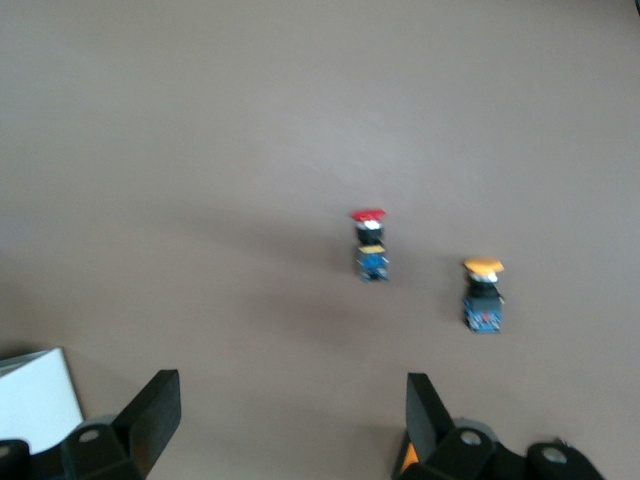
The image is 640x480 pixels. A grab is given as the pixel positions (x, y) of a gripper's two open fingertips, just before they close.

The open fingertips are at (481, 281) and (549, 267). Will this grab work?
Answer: No

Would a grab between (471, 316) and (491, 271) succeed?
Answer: No

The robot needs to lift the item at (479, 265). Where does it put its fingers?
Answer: [[456, 295], [506, 292]]

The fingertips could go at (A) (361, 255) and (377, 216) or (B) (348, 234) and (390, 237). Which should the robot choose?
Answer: B

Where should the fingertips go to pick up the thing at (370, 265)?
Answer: [[348, 244], [391, 243]]

